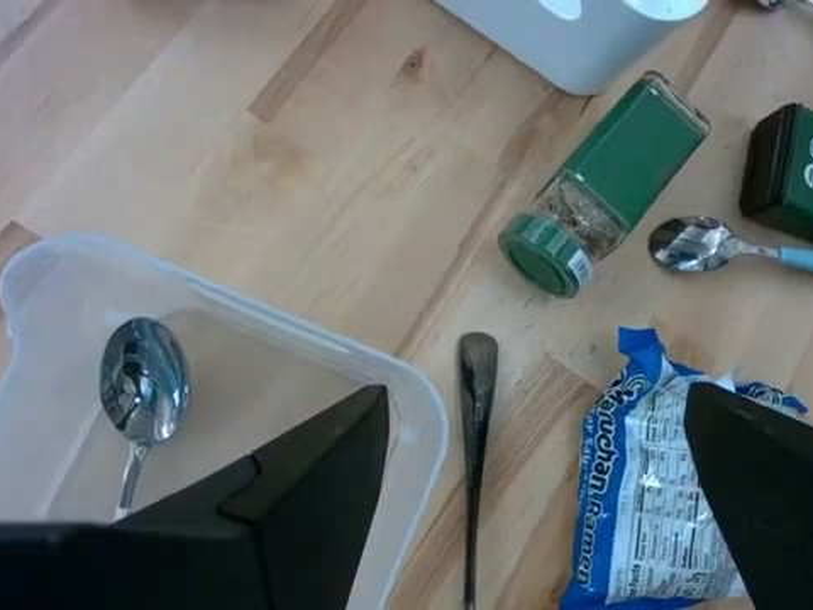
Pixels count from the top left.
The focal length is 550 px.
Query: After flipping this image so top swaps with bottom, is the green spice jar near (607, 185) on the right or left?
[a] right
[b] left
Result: [a] right
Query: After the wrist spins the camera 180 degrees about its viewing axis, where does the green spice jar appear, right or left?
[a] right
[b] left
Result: [b] left
